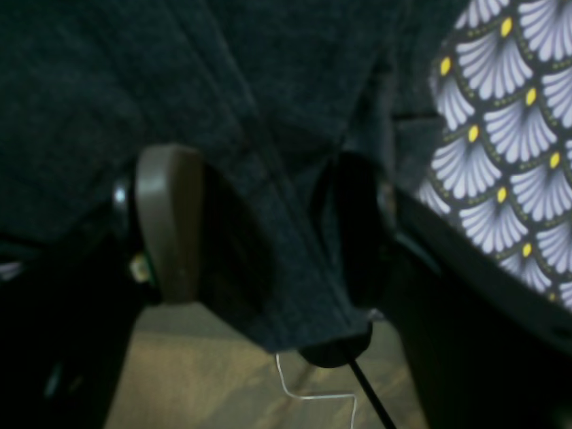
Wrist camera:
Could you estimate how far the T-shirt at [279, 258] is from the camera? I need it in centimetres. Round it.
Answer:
11 cm
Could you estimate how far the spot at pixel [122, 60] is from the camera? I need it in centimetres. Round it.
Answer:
10 cm
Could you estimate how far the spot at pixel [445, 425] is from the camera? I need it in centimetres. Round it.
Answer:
7 cm
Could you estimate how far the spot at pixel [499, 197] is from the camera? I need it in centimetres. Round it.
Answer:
16 cm
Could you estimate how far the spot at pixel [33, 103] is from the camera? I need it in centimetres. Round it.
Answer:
10 cm
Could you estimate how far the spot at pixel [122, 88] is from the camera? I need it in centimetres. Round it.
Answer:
10 cm
